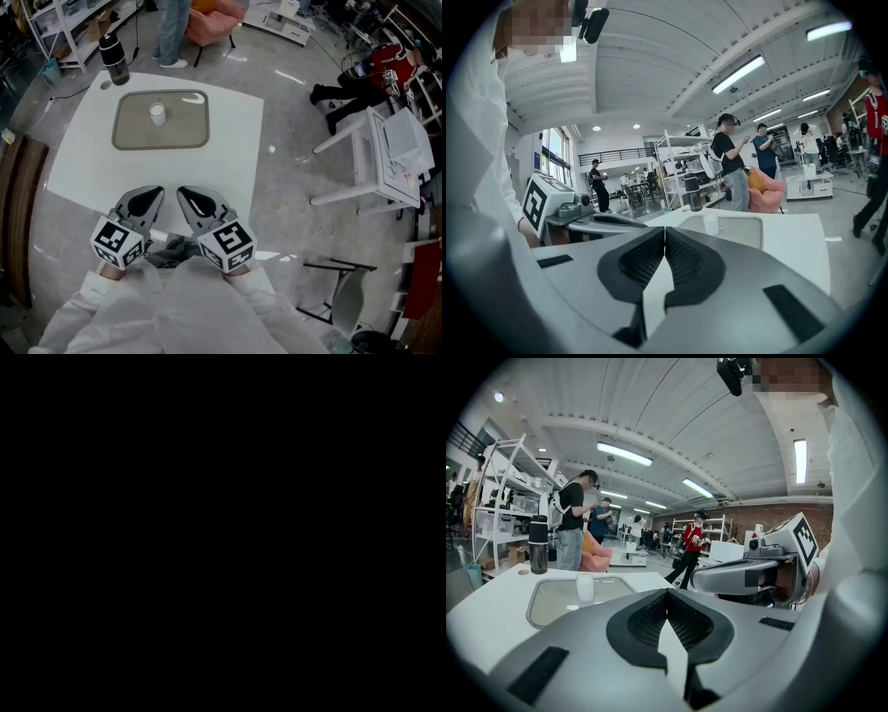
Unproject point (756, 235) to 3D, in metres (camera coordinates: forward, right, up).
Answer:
(0.262, 0.310, -0.207)

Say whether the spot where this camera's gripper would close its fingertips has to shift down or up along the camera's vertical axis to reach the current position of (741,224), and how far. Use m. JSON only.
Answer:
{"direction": "down", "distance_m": 0.154}

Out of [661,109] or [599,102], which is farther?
[661,109]

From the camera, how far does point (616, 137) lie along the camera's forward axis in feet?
23.676

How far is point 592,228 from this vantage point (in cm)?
10.7

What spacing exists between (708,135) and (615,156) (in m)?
6.388

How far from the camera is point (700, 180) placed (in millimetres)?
2666

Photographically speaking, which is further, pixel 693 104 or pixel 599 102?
pixel 693 104

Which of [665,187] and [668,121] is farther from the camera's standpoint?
[668,121]

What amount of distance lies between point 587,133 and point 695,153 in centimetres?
789.5

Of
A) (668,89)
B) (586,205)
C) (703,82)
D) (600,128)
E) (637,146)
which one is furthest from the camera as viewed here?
(637,146)

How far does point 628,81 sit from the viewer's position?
156.1 cm

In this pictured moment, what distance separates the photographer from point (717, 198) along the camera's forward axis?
107.54 inches

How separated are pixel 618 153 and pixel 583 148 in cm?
269.2

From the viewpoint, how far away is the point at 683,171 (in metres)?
2.554

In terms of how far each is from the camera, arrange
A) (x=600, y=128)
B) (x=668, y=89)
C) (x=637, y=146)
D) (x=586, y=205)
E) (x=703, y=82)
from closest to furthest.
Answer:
(x=586, y=205)
(x=703, y=82)
(x=668, y=89)
(x=600, y=128)
(x=637, y=146)

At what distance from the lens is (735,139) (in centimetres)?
530.9

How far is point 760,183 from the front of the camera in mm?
1404

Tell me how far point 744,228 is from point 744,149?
6.417 meters

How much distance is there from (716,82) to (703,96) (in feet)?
1.831

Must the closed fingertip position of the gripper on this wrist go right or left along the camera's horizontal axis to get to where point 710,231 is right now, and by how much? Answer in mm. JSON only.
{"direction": "right", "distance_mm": 184}

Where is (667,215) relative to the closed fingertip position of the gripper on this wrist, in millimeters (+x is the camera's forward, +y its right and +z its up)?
(615, 20, -235)

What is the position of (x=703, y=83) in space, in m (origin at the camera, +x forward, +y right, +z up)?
(1.685, 0.768, 1.909)

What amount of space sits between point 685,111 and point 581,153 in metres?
7.514

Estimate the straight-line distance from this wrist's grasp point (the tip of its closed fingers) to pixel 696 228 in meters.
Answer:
0.423

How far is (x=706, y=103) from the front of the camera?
9.077 feet

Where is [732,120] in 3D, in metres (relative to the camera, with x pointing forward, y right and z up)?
(1.177, 0.889, 0.736)
